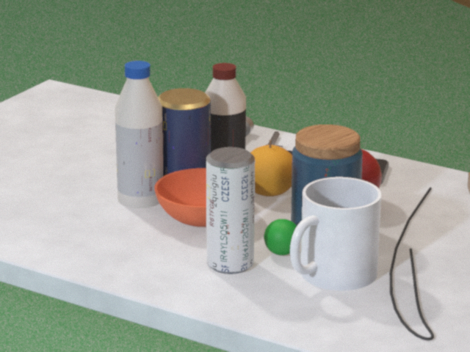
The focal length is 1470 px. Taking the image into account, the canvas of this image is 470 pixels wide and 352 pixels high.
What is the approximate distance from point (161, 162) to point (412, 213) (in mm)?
310

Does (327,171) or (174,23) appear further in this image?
(174,23)

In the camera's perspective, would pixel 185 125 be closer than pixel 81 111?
Yes

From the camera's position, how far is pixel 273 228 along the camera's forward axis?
1.66 m

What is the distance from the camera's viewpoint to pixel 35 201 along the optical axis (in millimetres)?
1809

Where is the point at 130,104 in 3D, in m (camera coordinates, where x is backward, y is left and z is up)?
(-1.744, 0.124, 0.085)

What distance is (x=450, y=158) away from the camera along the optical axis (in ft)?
13.04

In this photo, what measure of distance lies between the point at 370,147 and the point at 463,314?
250.2cm

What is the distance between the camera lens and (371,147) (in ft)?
13.27

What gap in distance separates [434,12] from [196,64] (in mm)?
997

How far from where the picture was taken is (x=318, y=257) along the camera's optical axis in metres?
1.59

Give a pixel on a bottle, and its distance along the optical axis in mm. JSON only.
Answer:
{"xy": [138, 138], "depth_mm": 1755}

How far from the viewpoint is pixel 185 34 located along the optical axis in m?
4.94

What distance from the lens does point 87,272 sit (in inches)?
64.42

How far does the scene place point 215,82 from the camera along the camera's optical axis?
6.097 feet

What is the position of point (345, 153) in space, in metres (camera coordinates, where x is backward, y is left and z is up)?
(-1.667, -0.125, 0.025)

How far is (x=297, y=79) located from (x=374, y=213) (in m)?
2.98

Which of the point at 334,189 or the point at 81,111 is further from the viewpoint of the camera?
the point at 81,111
